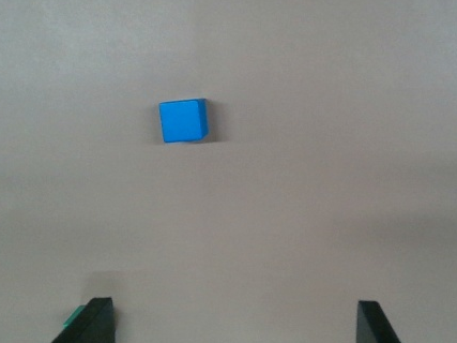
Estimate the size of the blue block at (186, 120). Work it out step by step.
Physical size ≈ 5.8 cm
Edges: (160, 123), (207, 118)
Apparent size = sqrt((207 - 160)^2 + (123 - 118)^2) = 47 px
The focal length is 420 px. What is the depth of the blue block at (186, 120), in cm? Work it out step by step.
Distance = focal length * physical size / apparent size = 420 * 5.8 / 47 = 51.8 cm
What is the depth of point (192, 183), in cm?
57.4
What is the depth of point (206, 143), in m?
0.56
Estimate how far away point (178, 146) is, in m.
0.56
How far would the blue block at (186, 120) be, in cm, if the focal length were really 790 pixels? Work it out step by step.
Distance = focal length * physical size / apparent size = 790 * 5.8 / 47 = 97.5 cm
